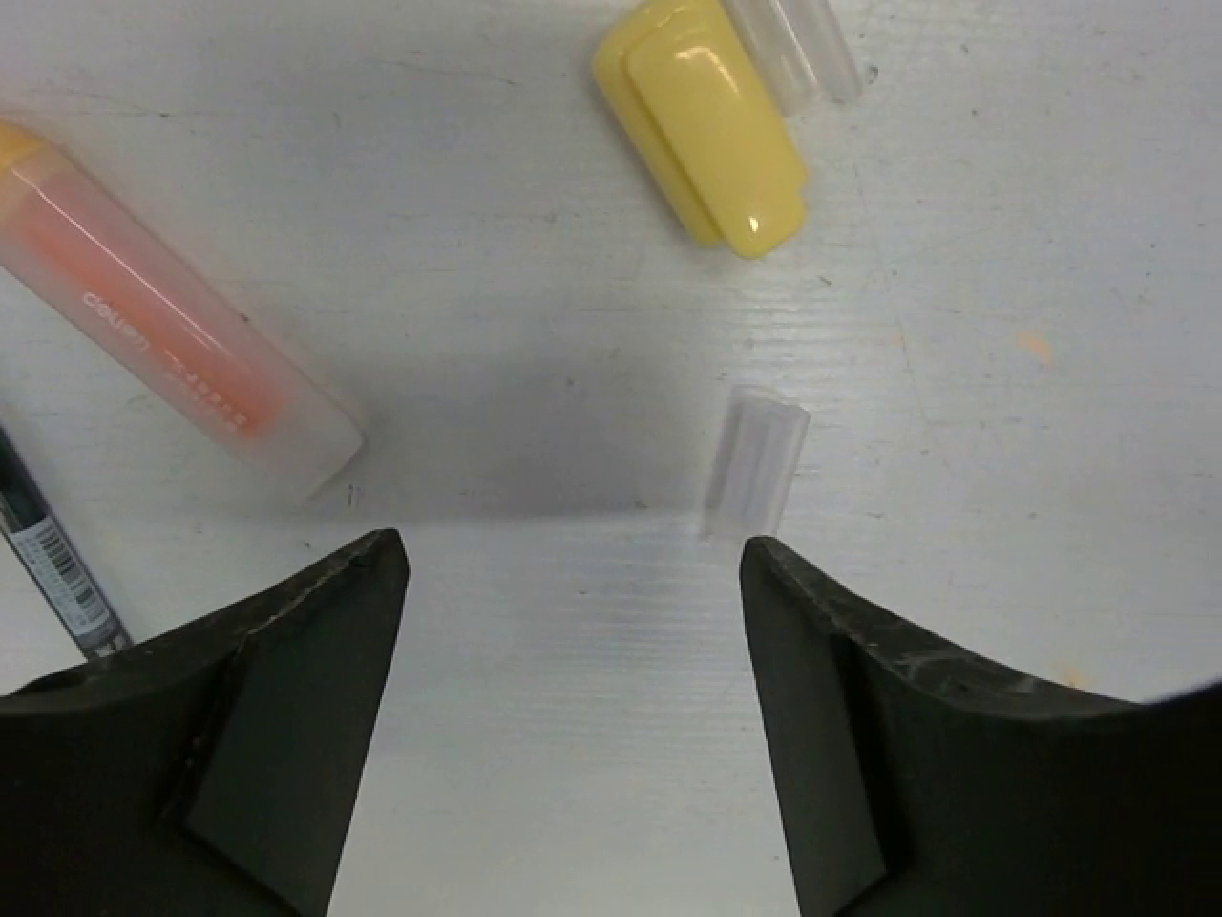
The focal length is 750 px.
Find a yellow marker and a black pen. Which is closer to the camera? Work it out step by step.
Yellow marker: at (680, 85), depth: about 12.4 cm
Black pen: at (31, 530), depth: about 16.9 cm
Compare the depths: 12.4 < 16.9
Closer: yellow marker
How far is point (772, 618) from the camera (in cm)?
12.5
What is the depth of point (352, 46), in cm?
13.3
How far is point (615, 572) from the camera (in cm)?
18.6
